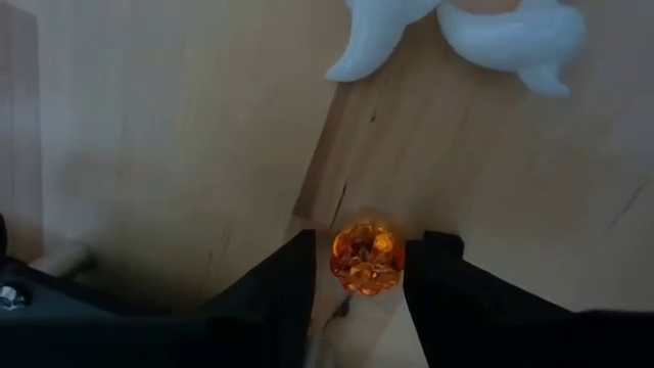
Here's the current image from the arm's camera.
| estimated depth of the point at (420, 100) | 8.4 centimetres |
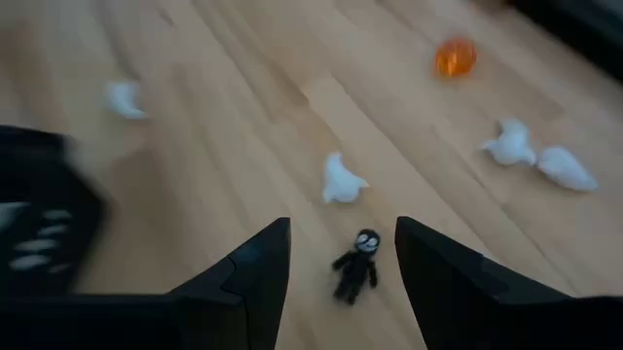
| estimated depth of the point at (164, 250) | 17.5 centimetres |
